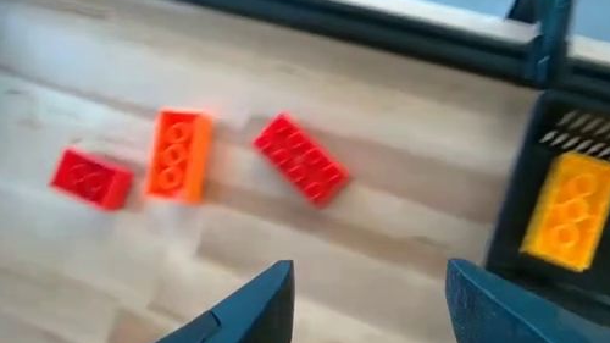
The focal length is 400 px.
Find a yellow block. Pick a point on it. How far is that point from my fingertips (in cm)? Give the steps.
Where the fingertips would meet: at (374, 276), depth ≈ 10.9 cm
Yellow block: at (569, 213), depth ≈ 24.0 cm
Forward = object depth − fingertip depth = 24.0 − 10.9 = 13.1 cm
Right of the fingertips ≈ 13.2 cm
Down from the fingertips ≈ -1.6 cm
Straight-line distance = √(forward² + right² + down²) = √(13.1² + 13.2² + (-1.6)²) = 18.7 cm
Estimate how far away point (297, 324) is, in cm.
27.9
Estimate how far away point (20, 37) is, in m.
0.334
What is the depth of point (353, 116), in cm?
28.9
